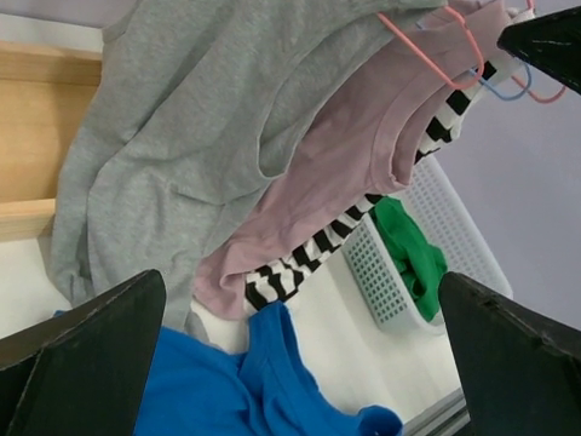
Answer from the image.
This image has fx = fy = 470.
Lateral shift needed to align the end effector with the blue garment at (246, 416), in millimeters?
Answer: left 66mm
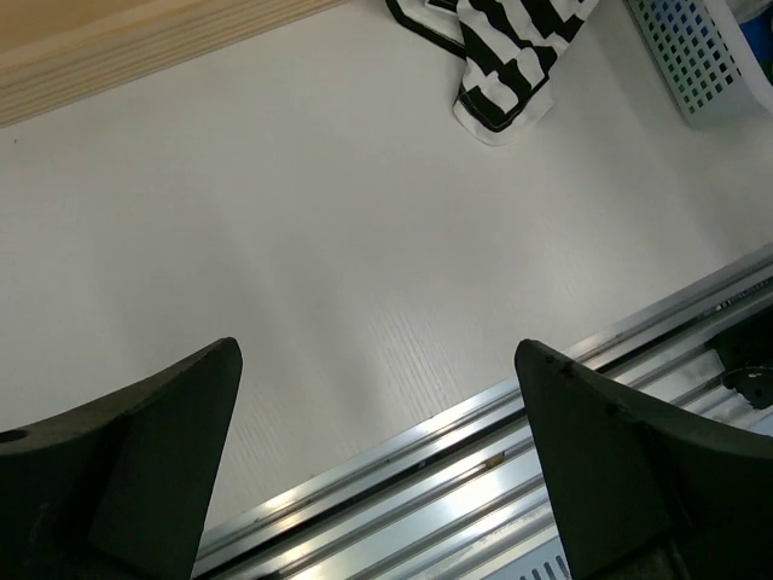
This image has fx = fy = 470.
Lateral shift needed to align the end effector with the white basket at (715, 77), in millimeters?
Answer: right 259mm
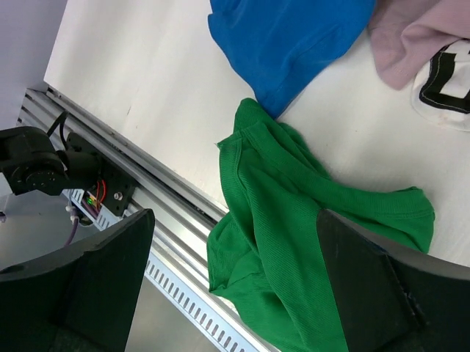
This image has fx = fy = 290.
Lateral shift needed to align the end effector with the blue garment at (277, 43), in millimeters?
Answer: right 45mm
